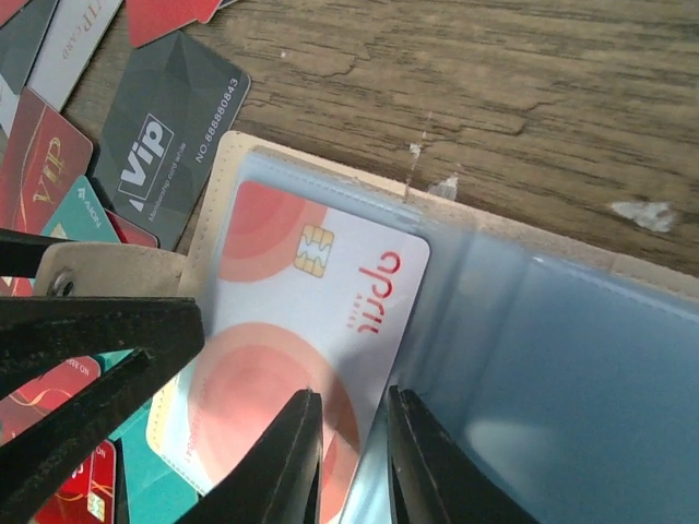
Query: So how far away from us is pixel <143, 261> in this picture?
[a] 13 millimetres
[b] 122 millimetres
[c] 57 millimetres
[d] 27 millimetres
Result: b
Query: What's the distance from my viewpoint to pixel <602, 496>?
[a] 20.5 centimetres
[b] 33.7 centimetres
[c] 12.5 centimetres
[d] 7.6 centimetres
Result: d
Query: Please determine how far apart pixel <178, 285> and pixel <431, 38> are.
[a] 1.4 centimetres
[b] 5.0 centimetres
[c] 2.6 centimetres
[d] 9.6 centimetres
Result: d
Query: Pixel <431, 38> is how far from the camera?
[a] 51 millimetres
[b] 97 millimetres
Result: b
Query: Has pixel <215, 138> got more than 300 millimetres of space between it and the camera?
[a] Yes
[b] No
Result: b
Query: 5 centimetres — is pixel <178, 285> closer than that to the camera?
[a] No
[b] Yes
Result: a
